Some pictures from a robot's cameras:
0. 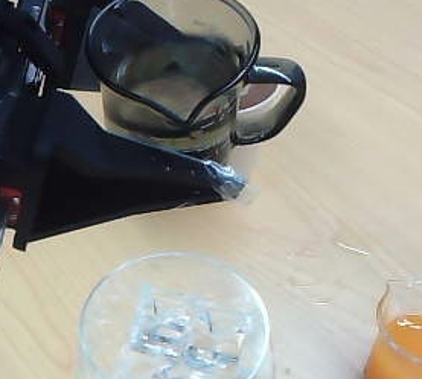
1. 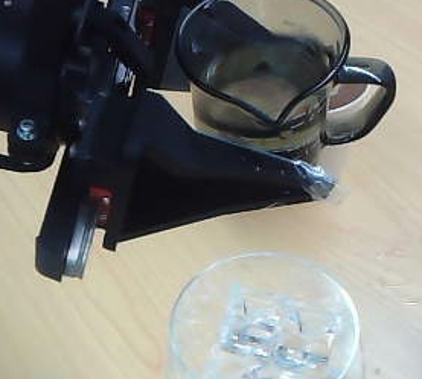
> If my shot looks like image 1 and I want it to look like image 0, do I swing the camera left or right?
right
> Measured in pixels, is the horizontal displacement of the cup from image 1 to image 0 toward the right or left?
left
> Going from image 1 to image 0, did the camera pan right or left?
right
